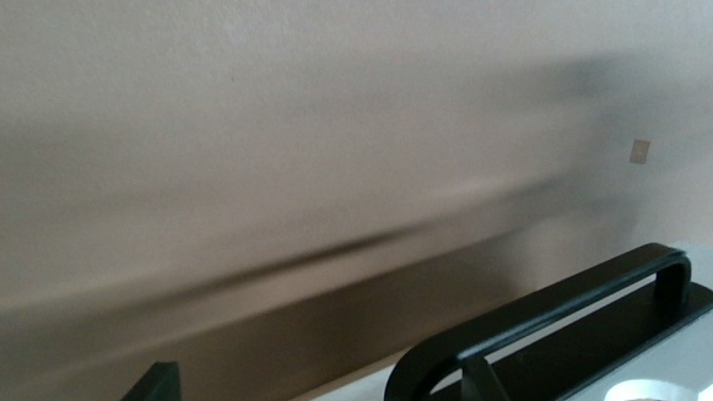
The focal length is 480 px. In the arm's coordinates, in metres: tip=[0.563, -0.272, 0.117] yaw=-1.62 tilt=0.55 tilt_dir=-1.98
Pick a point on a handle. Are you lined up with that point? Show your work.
Handle: at (545, 307)
Where the gripper would land: (221, 246)
Gap right in the image: about 0.085 m
Gap up in the image: about 0.008 m (as if seen from straight overhead; perspective puts the point's pixel below the landing spot)
Image right, in the arm's axes = (cos(yaw), sin(yaw)) = (cos(-1.62), sin(-1.62)) = (-0.049, -0.999)
Image up, in the arm's axes = (-sin(yaw), cos(yaw)) = (0.999, -0.049)
Move = gap right * image right + gap up * image up = 0.085 * (-0.049, -0.999) + 0.008 * (0.999, -0.049) = (0.004, -0.085) m
Goal = tip + move = (0.563, -0.272) + (0.004, -0.085) = (0.567, -0.357) m
Distance to move = sqrt(0.004^2 + (-0.085)^2) = 0.085 m
Lined up (within 0.02 m)? 0.085 >= 0.02, so no
